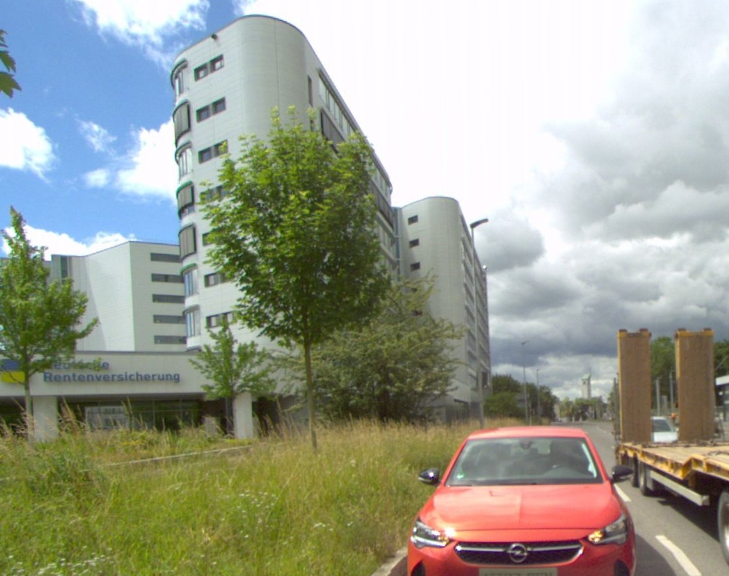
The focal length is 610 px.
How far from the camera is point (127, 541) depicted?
6394 millimetres

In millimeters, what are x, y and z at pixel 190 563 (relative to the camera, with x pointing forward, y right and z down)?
(5658, -1465, 2415)

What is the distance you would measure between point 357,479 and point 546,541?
415 centimetres

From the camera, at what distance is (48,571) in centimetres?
565

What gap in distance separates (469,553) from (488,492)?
2.20 meters

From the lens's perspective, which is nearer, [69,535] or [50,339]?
[69,535]

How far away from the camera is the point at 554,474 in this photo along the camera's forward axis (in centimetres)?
557

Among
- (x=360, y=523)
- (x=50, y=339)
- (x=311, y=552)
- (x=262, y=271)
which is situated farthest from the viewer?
(x=50, y=339)

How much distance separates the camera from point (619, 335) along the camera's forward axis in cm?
1327

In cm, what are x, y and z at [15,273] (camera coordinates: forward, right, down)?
(1960, -843, -8)

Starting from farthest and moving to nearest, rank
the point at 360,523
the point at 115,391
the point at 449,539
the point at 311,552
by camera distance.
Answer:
the point at 115,391, the point at 360,523, the point at 311,552, the point at 449,539

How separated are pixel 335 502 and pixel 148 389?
35002mm

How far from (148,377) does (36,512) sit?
112ft

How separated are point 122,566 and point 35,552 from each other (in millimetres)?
1075

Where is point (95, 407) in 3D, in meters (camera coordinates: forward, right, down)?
(46.91, -16.84, 8.43)

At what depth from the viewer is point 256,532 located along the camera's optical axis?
6.12m

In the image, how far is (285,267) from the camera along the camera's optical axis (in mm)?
11350

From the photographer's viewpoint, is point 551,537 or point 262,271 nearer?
point 551,537

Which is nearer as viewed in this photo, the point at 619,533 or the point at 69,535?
the point at 619,533

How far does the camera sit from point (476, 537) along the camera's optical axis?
397 cm

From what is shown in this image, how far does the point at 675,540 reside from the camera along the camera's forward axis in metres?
6.49

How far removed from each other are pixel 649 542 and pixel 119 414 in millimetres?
44614

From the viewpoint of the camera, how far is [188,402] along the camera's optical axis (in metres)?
47.9
